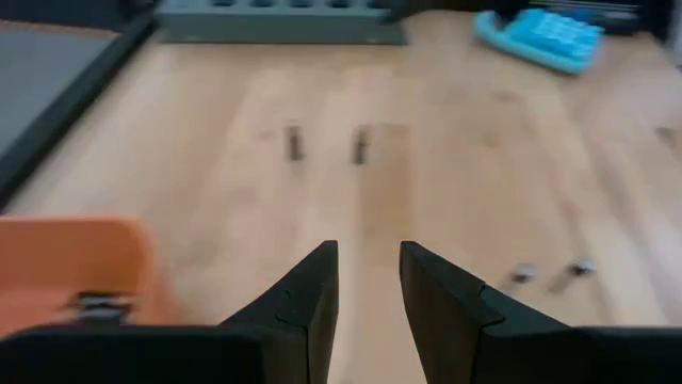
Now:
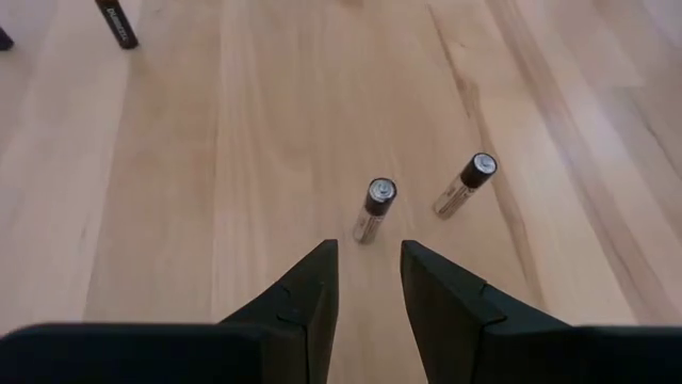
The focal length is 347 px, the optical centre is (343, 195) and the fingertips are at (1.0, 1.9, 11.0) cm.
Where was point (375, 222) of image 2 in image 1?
[516, 288]
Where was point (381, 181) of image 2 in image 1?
[526, 265]
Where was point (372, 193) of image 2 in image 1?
[520, 270]
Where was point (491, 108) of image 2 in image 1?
[588, 225]
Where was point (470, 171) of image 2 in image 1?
[575, 267]
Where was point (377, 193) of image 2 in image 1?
[524, 271]
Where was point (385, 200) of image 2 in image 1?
[527, 275]
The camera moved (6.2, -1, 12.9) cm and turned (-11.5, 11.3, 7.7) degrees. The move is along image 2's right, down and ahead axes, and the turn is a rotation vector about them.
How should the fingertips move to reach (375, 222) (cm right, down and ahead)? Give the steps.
In image 1: (516, 288)
Lens distortion: small
Without the rotation = (516, 288) rotated by (11.5, -11.3, -7.7) degrees = (439, 195)
Shift in x = 439 - 375 = 64 px
Pixels from centre = 439 - 343 = 96 px
Depth = (focal length · move right - pixels from centre · move ahead) / shift = (347 · 6.2 - 96 · 12.9) / 64 = (2151.4 - 1238.4) / 64 = 913 / 64 = 14.3 cm
Right of the camera = (x - centre x) · depth / focal length = (375 - 343) · 14.3 / 347 = 1.3 cm
Down from the camera = (y - centre y) · depth / focal length = (222 - 195) · 14.3 / 347 = 1.1 cm
Offset = (right, down, depth) - fingertips = (1.3, 1.1, 14.3) - (1.0, 1.9, 11.0) = (0.3, -0.8, 3.3) cm
If I closed now, would that point be between the fingertips? no
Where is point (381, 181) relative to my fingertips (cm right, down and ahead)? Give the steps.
In image 1: (526, 265)
Lens distortion: small
Without the rotation = (526, 265) rotated by (11.5, -11.3, -7.7) degrees = (447, 173)
Shift in x = 447 - 381 = 66 px
Pixels from centre = 447 - 343 = 104 px
Depth = (focal length · move right - pixels from centre · move ahead) / shift = (347 · 6.2 - 104 · 12.9) / 66 = (2151.4 - 1341.6) / 66 = 809.8 / 66 = 12.3 cm
Right of the camera = (x - centre x) · depth / focal length = (381 - 343) · 12.3 / 347 = 1.3 cm
Down from the camera = (y - centre y) · depth / focal length = (181 - 195) · 12.3 / 347 = -0.5 cm
Offset = (right, down, depth) - fingertips = (1.3, -0.5, 12.3) - (1.0, 1.9, 11.0) = (0.3, -2.4, 1.3) cm
If I closed now, would that point be between the fingertips? no
